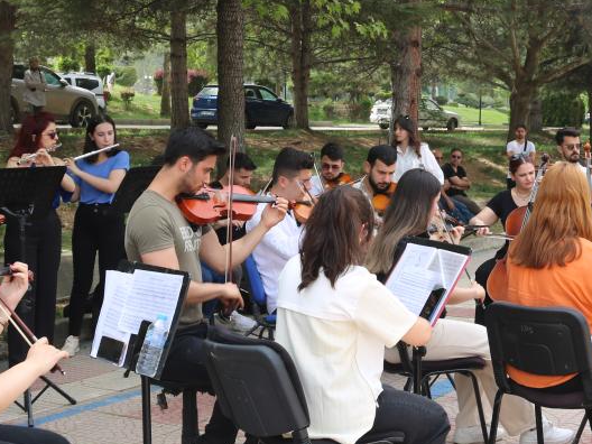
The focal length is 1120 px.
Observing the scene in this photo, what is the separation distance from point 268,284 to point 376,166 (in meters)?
1.55

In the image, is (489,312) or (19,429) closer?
(19,429)

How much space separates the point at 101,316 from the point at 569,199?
7.44 feet

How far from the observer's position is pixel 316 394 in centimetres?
445

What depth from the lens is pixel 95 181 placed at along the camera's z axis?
8403 millimetres

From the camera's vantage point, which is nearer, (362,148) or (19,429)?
(19,429)

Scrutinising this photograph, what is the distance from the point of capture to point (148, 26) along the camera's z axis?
725 inches

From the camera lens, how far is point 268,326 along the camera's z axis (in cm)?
713

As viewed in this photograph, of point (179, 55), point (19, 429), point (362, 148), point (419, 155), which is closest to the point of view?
point (19, 429)

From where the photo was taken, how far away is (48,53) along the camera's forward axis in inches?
832

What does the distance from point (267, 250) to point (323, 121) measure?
154ft

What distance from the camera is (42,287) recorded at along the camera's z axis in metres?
8.18

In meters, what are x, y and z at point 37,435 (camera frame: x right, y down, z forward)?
(-0.92, 0.76, 4.06)

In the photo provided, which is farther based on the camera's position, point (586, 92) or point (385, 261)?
point (586, 92)

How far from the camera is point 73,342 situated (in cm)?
850

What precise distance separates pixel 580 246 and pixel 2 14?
16327mm

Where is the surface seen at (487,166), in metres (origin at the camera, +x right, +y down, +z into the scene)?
(4.63, -1.35, 26.90)

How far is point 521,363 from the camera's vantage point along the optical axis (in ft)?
16.9

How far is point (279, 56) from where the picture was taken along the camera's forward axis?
1176 inches

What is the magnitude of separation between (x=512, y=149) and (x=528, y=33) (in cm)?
481

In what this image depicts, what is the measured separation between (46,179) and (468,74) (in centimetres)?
2234

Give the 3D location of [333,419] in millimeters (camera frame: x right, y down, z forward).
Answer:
(149, 781, 4415)

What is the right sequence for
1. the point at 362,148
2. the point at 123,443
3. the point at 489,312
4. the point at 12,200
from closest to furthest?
the point at 489,312, the point at 123,443, the point at 12,200, the point at 362,148
